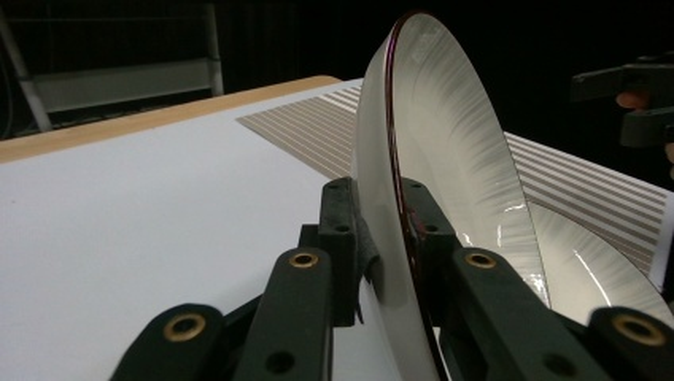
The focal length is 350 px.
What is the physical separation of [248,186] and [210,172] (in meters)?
0.047

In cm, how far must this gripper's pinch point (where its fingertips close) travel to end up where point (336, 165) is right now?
27.1

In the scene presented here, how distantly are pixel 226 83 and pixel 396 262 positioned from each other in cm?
191.8

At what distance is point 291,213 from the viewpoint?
12.15 inches

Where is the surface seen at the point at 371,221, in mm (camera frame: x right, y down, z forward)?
(9, 8, 85)

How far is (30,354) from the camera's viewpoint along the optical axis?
0.187 meters

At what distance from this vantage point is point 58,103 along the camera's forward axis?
132.6cm

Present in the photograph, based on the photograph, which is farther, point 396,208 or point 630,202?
point 630,202

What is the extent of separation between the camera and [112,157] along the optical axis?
0.353 meters

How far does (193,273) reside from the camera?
243 millimetres

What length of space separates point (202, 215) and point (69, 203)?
0.371 feet

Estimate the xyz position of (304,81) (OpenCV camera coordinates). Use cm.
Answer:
(-6.0, -21.0, 66.5)

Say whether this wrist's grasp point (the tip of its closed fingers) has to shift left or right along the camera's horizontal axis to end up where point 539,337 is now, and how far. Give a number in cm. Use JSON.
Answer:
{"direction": "right", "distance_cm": 1.9}

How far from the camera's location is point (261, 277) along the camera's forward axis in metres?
0.248

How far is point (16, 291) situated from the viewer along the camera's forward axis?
218 mm

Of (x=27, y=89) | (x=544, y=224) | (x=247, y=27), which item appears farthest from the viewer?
(x=247, y=27)

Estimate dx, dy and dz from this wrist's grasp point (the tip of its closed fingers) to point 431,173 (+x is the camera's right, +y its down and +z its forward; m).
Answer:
(0.043, -0.016, 0.082)

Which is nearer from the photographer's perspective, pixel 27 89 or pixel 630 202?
pixel 630 202

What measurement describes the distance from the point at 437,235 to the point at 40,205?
342 millimetres

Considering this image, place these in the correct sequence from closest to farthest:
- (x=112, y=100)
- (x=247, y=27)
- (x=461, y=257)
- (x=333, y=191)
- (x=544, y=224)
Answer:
(x=461, y=257), (x=333, y=191), (x=544, y=224), (x=112, y=100), (x=247, y=27)

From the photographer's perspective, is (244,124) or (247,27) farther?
(247,27)

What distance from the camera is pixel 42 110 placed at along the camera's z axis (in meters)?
1.284

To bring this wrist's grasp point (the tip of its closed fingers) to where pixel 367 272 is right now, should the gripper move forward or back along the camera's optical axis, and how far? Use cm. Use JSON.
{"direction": "back", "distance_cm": 2.8}

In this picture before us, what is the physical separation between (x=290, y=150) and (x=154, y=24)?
1.449m

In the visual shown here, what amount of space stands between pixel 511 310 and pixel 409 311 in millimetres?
24

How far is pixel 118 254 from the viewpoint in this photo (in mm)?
251

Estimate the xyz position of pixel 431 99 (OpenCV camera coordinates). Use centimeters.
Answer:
(5.0, -4.8, 18.0)
